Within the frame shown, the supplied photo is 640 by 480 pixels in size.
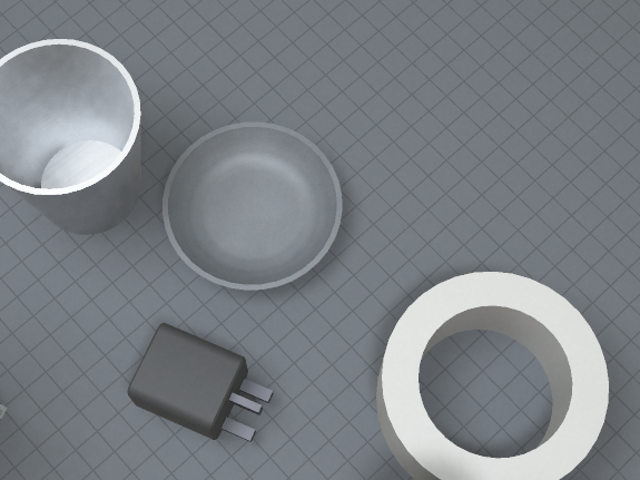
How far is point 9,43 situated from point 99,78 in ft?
0.371

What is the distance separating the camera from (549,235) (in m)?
0.637

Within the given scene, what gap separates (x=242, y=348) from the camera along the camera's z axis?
61.4cm

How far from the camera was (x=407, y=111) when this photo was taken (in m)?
0.660

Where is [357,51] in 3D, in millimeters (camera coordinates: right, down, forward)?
(22, -110, 672)

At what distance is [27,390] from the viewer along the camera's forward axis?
0.606 metres

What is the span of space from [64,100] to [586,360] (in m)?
0.302

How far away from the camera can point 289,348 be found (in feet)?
2.016

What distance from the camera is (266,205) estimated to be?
636 millimetres

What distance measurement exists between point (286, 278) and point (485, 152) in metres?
0.140

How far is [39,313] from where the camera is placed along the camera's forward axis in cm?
61.9

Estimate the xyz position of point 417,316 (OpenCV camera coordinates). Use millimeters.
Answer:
(49, 38, 571)

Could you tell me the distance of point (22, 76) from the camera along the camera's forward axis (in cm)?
58.0

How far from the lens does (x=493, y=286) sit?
0.577 metres

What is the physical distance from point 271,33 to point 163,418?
233mm

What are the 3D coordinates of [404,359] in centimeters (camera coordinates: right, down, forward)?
(4.2, 5.9, 56.4)

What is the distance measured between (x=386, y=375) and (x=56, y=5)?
0.303 m
